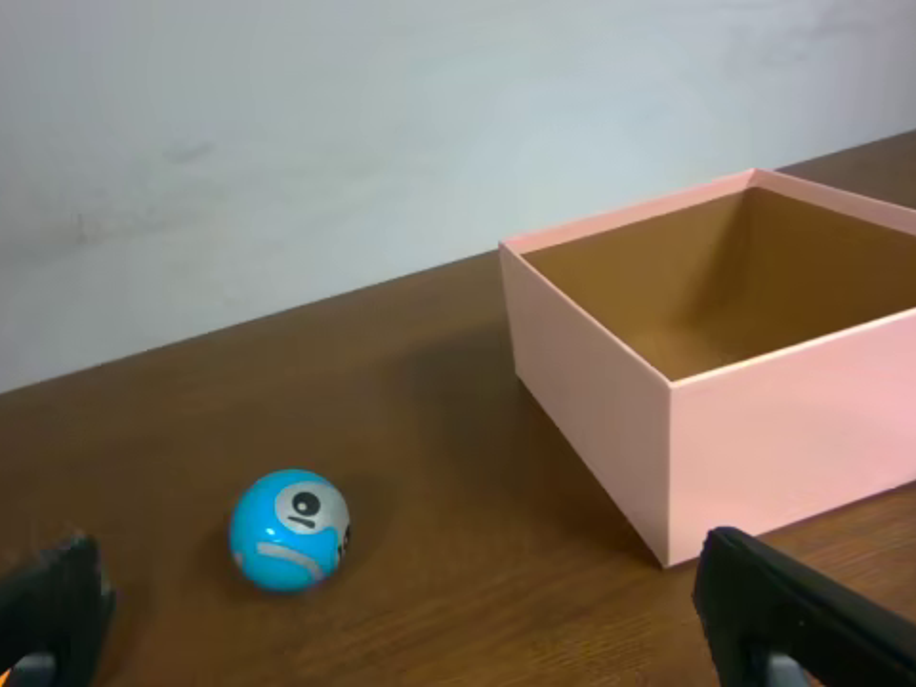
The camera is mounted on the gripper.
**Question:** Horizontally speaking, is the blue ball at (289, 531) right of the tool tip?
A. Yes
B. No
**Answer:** B. No

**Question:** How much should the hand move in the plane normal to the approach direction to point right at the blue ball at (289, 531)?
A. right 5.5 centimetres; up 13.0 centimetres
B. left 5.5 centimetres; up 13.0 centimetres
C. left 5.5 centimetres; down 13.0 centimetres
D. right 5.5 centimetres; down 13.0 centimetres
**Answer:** C. left 5.5 centimetres; down 13.0 centimetres

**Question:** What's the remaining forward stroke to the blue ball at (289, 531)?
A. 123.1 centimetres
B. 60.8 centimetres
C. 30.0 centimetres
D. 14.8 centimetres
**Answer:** D. 14.8 centimetres

